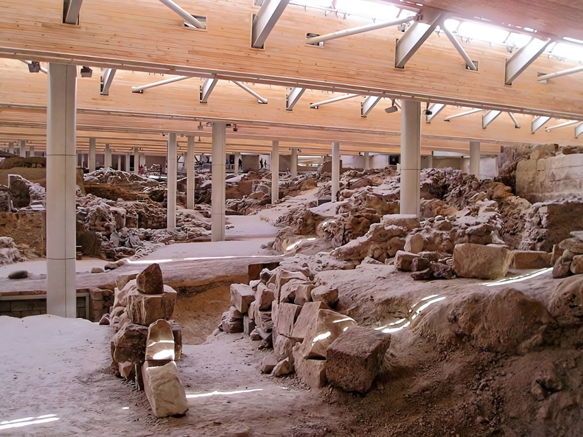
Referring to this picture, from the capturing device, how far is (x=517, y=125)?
2027cm

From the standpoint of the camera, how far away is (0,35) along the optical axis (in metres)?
8.10

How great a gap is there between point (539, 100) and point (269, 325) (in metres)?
10.0

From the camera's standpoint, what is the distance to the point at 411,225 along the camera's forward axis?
11.0 m

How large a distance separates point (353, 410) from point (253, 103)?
12.0 m

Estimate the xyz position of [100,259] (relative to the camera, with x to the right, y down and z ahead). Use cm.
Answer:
(-682, 148, 1689)

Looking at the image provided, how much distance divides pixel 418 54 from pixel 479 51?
2.06m

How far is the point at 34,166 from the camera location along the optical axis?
25149 mm

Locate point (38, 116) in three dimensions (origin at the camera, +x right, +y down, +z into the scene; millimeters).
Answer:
(-8937, -3602, 16737)

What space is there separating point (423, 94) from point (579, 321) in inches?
320

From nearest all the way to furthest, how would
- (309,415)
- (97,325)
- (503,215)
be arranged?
(309,415) < (97,325) < (503,215)

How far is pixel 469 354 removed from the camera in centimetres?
487

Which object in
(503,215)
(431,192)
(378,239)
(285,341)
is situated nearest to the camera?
(285,341)

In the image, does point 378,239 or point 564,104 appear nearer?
point 378,239

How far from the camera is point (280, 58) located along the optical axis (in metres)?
9.88

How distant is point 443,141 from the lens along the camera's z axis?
2744cm

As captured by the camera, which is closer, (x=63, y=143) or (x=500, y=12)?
(x=500, y=12)

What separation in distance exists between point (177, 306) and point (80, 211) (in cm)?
815

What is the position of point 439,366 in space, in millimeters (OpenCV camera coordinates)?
(1532, 1535, 4941)

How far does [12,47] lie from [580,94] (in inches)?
568

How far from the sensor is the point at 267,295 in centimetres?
863

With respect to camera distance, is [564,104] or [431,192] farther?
[431,192]

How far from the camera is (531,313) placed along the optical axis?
4697 millimetres
